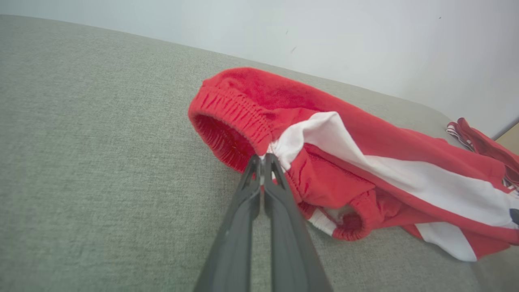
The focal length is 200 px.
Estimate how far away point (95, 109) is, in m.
0.16
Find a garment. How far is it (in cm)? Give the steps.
Location: (379, 177)
Endpoints: (330, 235), (376, 117)
Size in the image = √((376 − 330)² + (235 − 117)²) = 127 px
Actual size ≈ 9.2 cm
Depth = focal length × actual size ÷ size in the image = 200 × 9.2 ÷ 127 = 14.5 cm
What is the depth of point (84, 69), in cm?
19.8
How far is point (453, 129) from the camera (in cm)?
40.8
